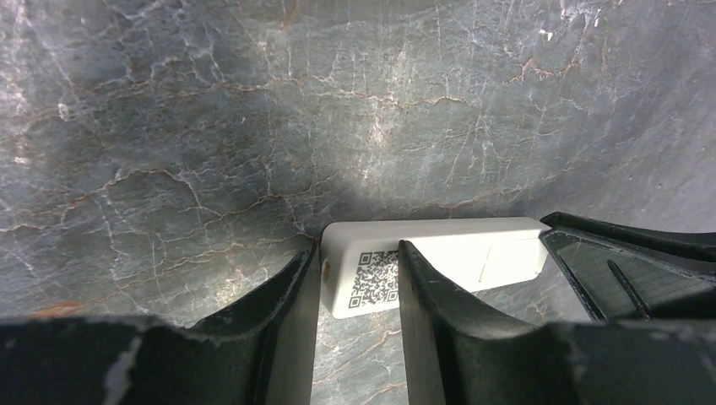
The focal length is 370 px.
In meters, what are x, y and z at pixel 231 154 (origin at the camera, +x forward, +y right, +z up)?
(0.114, -0.041, 0.015)

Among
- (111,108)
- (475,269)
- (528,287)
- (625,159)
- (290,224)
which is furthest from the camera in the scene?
(528,287)

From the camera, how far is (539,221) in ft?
0.72

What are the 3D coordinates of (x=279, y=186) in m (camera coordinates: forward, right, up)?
(0.129, -0.030, 0.006)

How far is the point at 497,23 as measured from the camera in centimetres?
13.9

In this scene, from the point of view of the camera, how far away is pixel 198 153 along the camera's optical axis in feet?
0.36

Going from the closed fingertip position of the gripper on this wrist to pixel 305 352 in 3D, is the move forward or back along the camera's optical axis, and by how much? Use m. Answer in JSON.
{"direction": "back", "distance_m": 0.047}

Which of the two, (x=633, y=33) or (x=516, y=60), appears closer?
(x=516, y=60)

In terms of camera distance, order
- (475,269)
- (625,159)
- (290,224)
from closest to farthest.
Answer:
1. (290,224)
2. (475,269)
3. (625,159)

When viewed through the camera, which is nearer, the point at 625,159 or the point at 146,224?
the point at 146,224

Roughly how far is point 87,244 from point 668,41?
29.4 cm

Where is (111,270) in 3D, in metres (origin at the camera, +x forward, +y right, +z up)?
(0.114, -0.080, -0.021)

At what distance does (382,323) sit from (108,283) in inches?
5.49

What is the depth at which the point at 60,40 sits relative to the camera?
81 millimetres

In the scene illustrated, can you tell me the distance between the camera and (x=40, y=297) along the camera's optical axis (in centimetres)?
10.8

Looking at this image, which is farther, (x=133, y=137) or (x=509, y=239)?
(x=509, y=239)

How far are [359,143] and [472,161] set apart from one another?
66 mm

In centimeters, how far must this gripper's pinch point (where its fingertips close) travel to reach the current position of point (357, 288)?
1.6

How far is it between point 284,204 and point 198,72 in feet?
0.17

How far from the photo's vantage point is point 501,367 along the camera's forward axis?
46 mm

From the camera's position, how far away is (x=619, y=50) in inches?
7.38

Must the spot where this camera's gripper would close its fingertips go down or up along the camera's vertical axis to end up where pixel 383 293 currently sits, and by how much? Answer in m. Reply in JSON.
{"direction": "down", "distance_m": 0.020}

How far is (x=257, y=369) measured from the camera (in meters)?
0.06

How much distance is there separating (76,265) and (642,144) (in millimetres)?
330

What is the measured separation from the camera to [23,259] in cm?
10.0

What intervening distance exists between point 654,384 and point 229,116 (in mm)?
108

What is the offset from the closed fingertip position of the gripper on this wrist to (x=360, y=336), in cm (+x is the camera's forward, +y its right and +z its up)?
(5.6, 0.0, -5.6)
